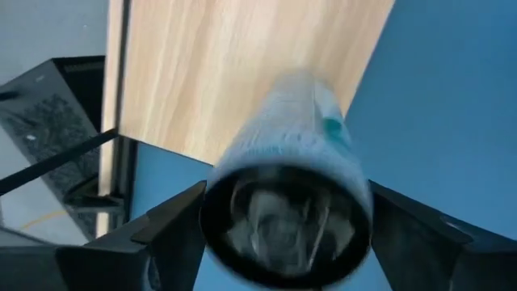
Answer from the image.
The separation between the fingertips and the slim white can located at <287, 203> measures 0.012 m.
